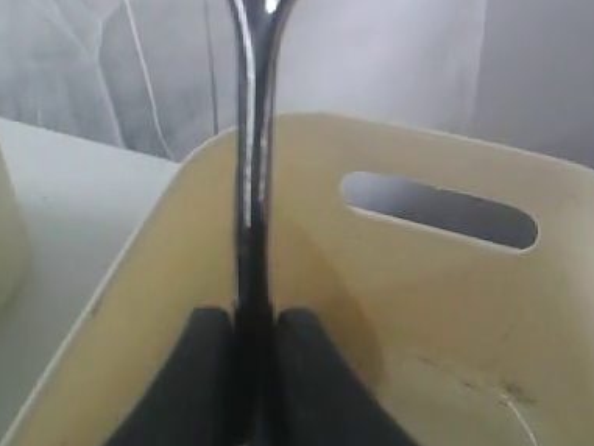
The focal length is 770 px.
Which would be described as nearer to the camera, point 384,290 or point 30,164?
point 384,290

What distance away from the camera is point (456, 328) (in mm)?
361

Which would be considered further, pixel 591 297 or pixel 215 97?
pixel 215 97

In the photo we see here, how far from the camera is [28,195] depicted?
1.517ft

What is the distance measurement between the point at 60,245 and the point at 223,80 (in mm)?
155

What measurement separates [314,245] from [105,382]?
0.122m

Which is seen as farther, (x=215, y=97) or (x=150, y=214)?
(x=215, y=97)

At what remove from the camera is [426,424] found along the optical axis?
1.199ft

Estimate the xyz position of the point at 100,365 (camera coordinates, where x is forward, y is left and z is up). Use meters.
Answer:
(0.258, 0.066, -0.048)

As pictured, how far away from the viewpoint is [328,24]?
1.390 ft

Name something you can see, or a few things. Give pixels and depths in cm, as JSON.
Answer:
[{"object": "spoon", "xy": [250, 58], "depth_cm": 11.4}]

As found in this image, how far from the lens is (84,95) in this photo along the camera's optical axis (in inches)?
22.31

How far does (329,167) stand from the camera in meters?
0.308

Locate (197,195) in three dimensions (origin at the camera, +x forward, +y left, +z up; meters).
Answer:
(0.299, 0.039, 0.011)

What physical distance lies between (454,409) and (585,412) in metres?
0.074

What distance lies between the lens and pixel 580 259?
27.8 centimetres

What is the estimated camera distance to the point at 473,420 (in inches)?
14.45

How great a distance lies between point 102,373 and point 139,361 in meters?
0.026
